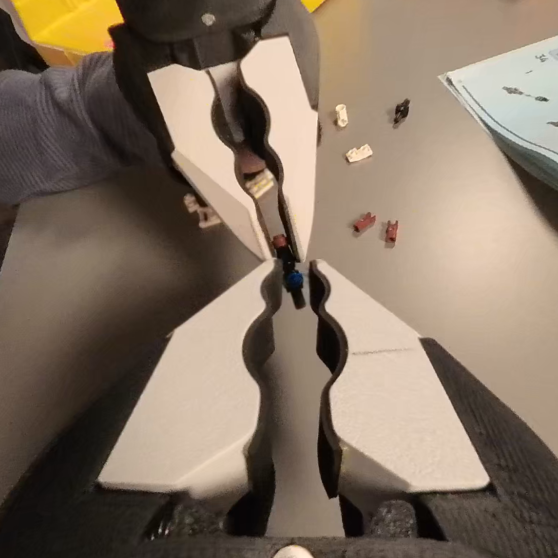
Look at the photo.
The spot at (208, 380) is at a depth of 8.4 centimeters.
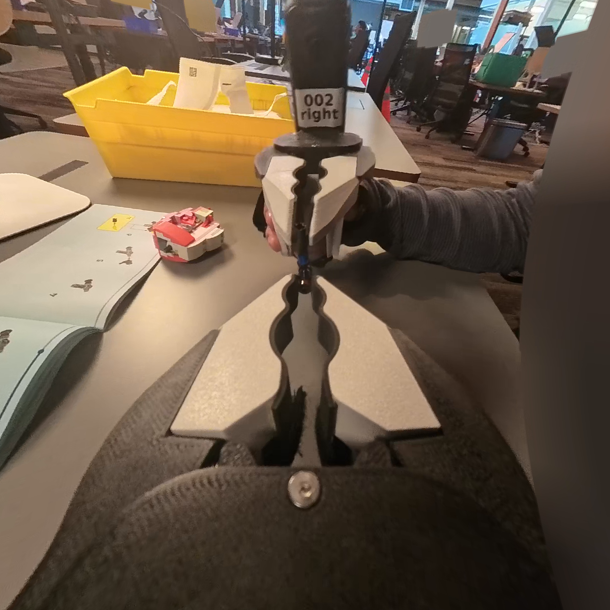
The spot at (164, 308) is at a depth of 23.7 centimeters.
